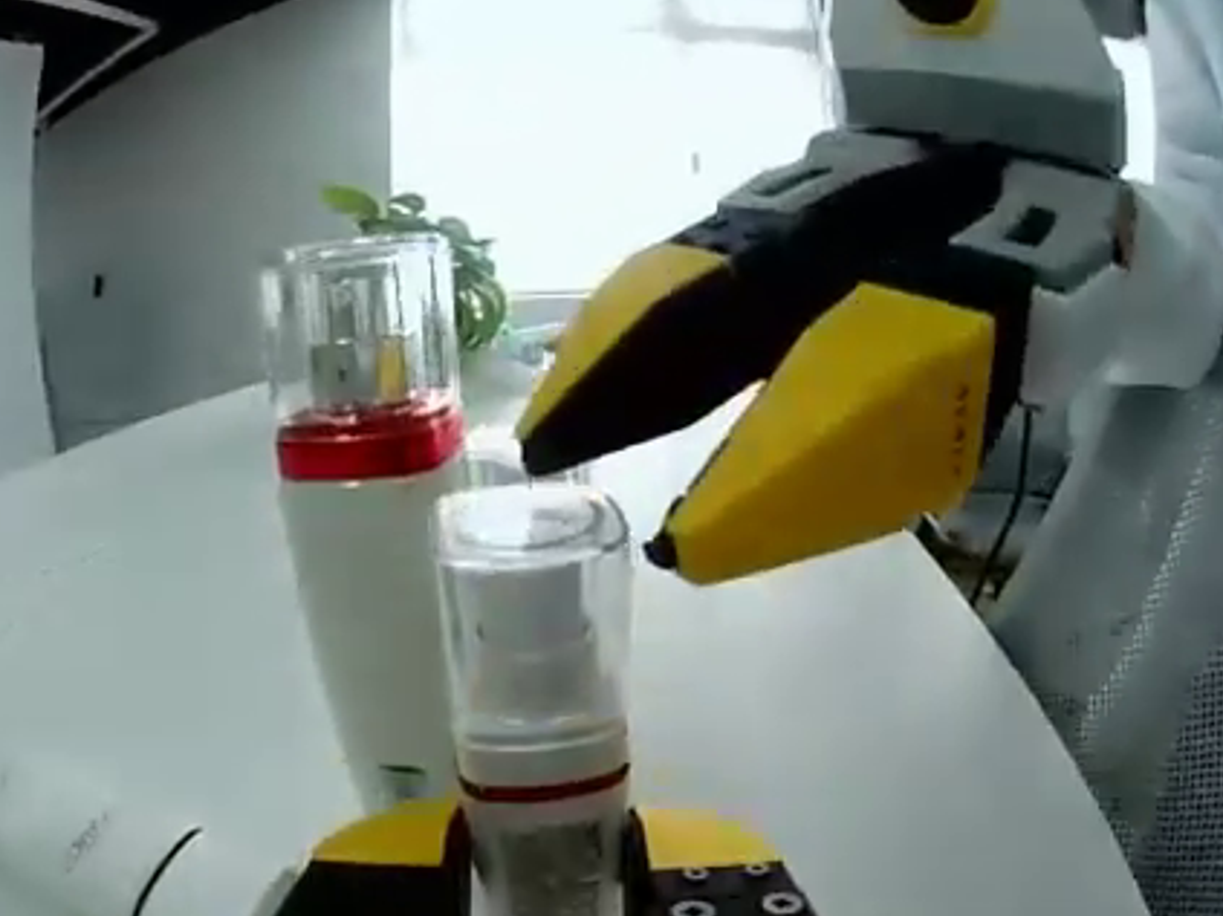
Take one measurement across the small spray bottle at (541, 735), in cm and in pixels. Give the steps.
True size: about 2.6 cm
Endpoints: (455, 735), (628, 735)
Size in the image = 628 - 455 = 173 px
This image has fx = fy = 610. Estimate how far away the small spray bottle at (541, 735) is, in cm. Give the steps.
Distance from the camera = focal length * true size / size in the image = 610 * 2.6 / 173 = 9.2 cm
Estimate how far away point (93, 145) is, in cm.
213.2
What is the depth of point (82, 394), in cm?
260.1
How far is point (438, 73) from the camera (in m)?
1.97
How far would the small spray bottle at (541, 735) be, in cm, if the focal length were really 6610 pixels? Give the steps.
Distance from the camera = focal length * true size / size in the image = 6610 * 2.6 / 173 = 99.3 cm
